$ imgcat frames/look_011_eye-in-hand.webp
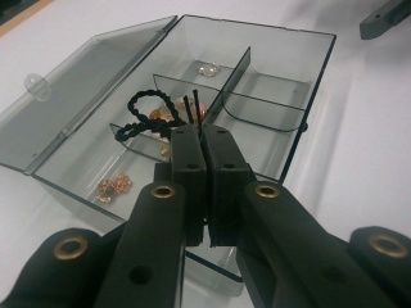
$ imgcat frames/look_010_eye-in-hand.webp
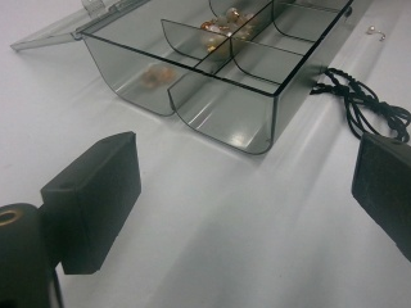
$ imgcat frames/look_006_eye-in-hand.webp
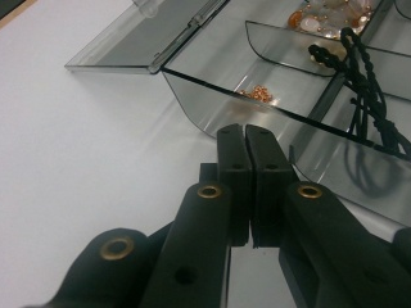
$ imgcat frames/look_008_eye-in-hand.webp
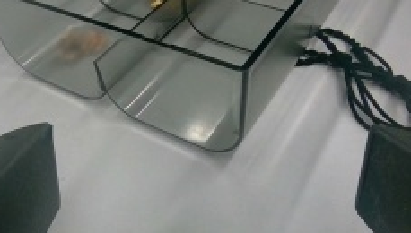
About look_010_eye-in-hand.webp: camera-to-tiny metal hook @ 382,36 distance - 21 centimeters.
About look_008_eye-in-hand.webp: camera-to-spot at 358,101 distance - 16 centimeters.
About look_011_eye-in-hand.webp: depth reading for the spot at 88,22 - 34 centimeters.
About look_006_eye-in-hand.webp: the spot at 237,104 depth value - 10 centimeters.
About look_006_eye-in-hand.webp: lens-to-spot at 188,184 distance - 14 centimeters.
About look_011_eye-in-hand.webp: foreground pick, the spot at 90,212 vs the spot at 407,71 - The spot at 90,212.
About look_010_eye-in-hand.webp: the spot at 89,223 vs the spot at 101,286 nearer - The spot at 89,223.
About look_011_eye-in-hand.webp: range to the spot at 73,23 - 34 centimeters.
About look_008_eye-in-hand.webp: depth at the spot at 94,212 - 13 centimeters.
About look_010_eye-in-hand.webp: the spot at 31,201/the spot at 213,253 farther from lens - The spot at 31,201.
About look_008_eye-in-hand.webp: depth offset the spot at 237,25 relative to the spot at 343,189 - 5 centimeters.
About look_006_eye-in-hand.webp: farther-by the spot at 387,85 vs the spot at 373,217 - 2 centimeters.
